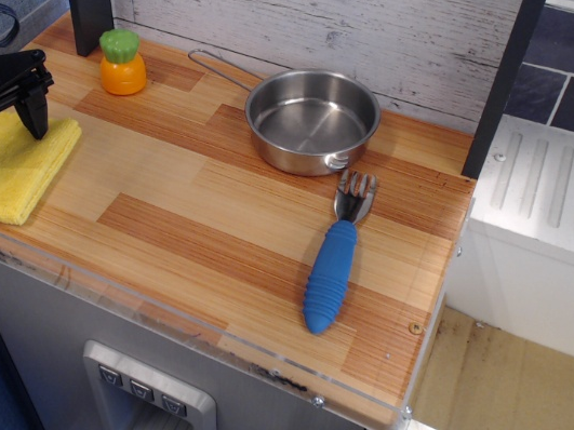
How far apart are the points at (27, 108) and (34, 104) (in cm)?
0.9
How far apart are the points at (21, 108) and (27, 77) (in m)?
0.04
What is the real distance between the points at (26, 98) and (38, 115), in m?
0.02
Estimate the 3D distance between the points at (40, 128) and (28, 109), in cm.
2.3
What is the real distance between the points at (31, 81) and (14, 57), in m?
0.02
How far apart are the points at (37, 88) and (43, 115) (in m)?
0.03
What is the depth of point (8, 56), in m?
0.45
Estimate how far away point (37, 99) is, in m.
0.46
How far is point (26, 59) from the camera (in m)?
0.45
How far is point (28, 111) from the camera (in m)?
0.47
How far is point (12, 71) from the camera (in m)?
0.44
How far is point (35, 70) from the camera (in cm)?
46.6
